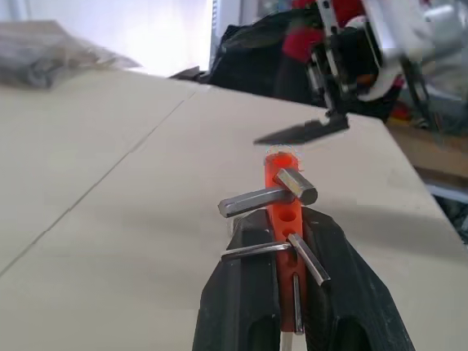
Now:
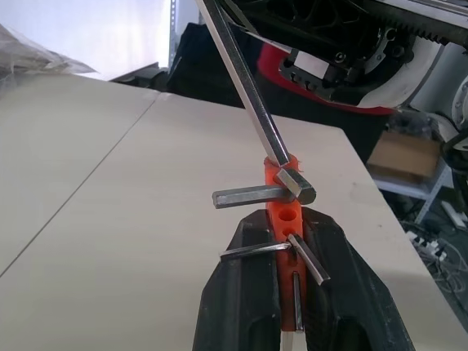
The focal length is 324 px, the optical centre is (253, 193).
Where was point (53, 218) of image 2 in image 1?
[95, 185]
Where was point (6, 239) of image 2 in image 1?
[53, 200]
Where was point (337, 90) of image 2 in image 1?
moved
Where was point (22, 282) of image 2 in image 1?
[65, 236]
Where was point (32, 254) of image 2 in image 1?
[74, 214]
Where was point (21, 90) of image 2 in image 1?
[73, 80]
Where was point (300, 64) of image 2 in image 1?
moved
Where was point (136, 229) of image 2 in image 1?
[171, 199]
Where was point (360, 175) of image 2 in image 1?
[399, 163]
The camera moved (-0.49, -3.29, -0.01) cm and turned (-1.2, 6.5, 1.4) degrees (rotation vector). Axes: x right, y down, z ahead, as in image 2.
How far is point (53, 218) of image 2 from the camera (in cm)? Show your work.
Match in image 1: (95, 185)
Lens distortion: small
Corrected for the turn = (95, 185) rotated by (1.2, -6.5, -1.4) degrees = (46, 182)
Parallax in y = 182 - 218 = -36 px
Pixels from centre = 182 - 193 = -11 px
Depth = (focal length * move down - pixels from centre * move ahead) / parallax = (324 * (-3.29) - (-11) * (-0.01)) / (-36) = (-1065.96 - 0.11) / (-36) = -1066.07 / (-36) = 29.6 cm
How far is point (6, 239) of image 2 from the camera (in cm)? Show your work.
Match in image 1: (53, 200)
Lens distortion: small
Corrected for the turn = (53, 200) rotated by (1.2, -6.5, -1.4) degrees = (-2, 199)
Parallax in y = 199 - 239 = -40 px
Pixels from centre = 199 - 193 = 6 px
Depth = (focal length * move down - pixels from centre * move ahead) / parallax = (324 * (-3.29) - 6 * (-0.01)) / (-40) = (-1065.96 - (-0.06)) / (-40) = -1065.9 / (-40) = 26.6 cm
